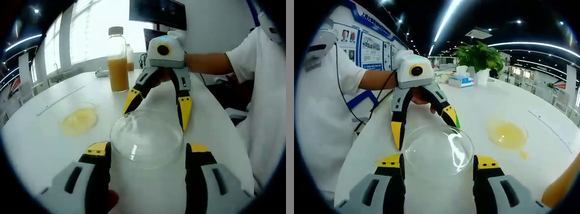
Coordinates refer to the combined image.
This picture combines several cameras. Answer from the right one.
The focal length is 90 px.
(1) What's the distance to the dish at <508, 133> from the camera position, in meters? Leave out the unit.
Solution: 0.172
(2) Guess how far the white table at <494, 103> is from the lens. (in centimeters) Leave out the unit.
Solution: 33.1
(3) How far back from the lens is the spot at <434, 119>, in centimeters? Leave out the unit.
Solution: 22.9
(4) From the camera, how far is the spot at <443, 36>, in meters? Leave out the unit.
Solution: 3.897
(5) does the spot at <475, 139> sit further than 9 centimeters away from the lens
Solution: yes
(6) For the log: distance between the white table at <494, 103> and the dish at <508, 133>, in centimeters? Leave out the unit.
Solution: 18.8
